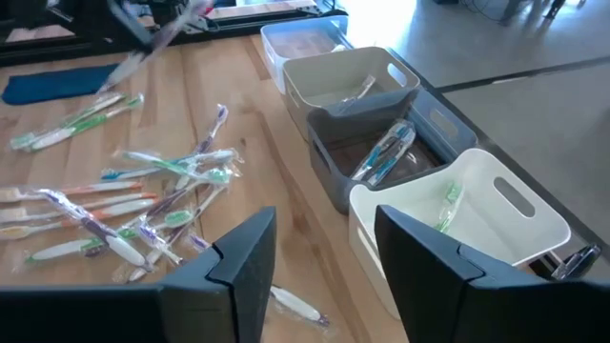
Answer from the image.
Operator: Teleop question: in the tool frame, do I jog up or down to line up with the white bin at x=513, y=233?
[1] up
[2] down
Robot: 2
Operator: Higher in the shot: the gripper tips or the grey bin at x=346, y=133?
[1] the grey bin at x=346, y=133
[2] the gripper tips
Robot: 1
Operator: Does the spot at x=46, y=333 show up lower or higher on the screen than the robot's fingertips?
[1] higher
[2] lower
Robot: 2
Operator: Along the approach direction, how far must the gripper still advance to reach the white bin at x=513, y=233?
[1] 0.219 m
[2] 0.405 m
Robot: 1
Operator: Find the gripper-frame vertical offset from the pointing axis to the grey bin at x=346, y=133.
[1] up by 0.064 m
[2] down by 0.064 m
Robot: 2
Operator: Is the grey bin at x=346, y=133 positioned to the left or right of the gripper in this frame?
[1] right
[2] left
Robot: 1
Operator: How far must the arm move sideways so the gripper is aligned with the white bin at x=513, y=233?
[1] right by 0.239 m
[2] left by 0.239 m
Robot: 1
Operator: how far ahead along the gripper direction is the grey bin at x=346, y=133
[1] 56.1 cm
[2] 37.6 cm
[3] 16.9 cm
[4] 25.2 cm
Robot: 2
